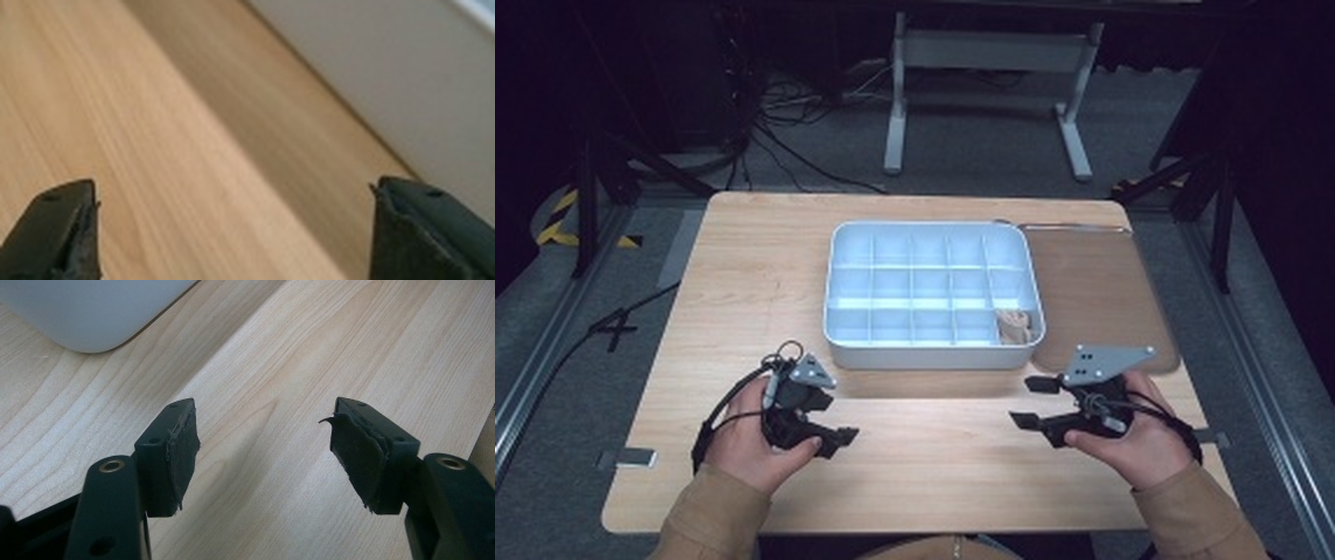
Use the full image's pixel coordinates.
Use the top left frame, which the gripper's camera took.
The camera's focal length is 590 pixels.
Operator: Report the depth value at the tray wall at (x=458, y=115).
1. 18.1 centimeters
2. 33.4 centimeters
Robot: 1
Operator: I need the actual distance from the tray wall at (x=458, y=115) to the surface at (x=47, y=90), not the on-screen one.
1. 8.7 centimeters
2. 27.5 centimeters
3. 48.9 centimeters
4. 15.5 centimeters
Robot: 4
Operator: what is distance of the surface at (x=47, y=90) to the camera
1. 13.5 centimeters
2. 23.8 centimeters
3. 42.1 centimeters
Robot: 2
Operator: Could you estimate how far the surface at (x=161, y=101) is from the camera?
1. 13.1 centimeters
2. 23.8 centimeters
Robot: 2
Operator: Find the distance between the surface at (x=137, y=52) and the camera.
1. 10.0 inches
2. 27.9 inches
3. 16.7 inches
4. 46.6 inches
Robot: 1
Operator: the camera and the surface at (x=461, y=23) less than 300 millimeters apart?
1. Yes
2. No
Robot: 1
